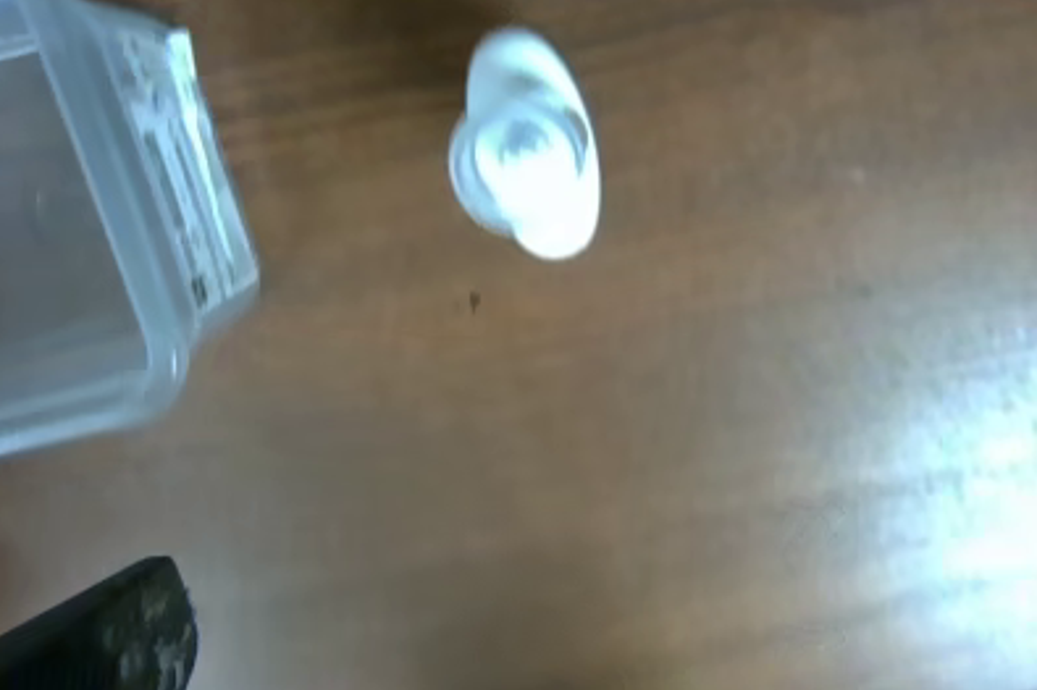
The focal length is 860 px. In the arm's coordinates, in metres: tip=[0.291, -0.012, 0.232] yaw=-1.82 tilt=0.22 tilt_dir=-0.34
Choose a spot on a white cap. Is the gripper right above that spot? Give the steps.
White cap: pixel (521, 150)
Where the gripper would land: (590, 253)
Gap right in the picture: about -0.016 m
Gap up in the picture: about 0.046 m
Picture right, in the arm's axes = (cos(yaw), sin(yaw)) = (cos(-1.82), sin(-1.82)) = (-0.247, -0.969)
Picture up, in the arm's axes = (-sin(yaw), cos(yaw)) = (0.969, -0.247)
Move = gap right * picture right + gap up * picture up = -0.016 * (-0.247, -0.969) + 0.046 * (0.969, -0.247) = (0.049, 0.004) m
New position = tip + move = (0.291, -0.012) + (0.049, 0.004) = (0.340, -0.008) m
Distance to move = sqrt(0.049^2 + 0.004^2) = 0.049 m
Lined up (within 0.02 m)? 0.049 >= 0.02, so no
